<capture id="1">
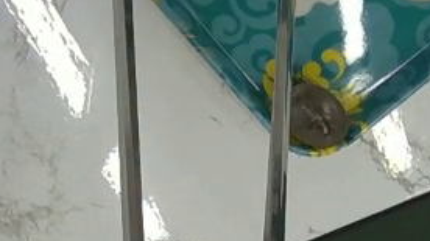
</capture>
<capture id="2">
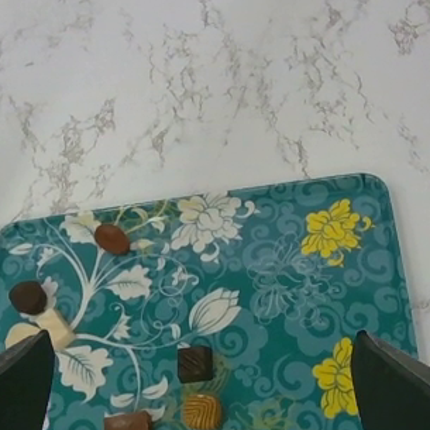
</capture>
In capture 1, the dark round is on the right.
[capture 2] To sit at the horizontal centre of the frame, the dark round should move right.
